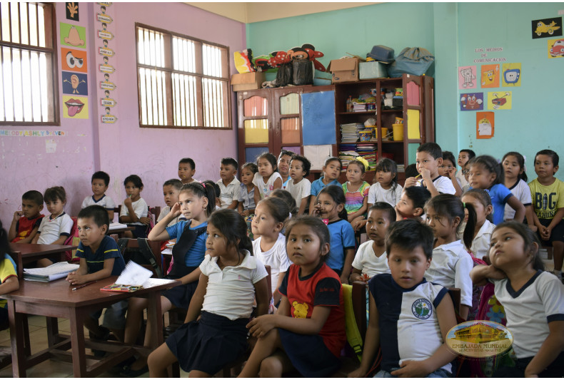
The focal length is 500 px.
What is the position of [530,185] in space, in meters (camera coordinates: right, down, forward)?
(2.17, -0.04, 4.40)

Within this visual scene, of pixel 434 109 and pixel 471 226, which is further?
pixel 434 109

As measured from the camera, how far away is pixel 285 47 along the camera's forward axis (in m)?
7.41

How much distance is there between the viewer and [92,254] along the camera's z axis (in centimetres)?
263

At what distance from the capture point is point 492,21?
6.15 metres

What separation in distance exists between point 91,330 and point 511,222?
2252mm

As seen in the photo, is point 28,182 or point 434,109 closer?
point 28,182

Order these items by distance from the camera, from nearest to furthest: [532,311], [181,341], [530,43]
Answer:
1. [532,311]
2. [181,341]
3. [530,43]

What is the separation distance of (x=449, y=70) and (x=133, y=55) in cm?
387

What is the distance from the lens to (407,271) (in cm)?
166

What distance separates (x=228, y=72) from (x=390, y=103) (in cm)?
248

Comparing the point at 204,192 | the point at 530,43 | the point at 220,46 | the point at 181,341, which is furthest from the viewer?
the point at 220,46

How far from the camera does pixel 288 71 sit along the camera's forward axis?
271 inches

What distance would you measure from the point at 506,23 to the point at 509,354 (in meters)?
5.49

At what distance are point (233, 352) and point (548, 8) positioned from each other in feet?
18.9

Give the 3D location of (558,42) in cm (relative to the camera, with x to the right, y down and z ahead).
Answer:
(321, -172, 584)

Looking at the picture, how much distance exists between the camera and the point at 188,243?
2.72m

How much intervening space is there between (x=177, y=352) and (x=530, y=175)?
546cm

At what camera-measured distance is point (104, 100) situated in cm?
550

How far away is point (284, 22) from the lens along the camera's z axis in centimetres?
741

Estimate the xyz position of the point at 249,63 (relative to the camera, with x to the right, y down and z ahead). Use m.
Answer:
(-0.46, -1.82, 7.18)

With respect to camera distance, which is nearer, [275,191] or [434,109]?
[275,191]

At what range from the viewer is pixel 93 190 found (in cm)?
521
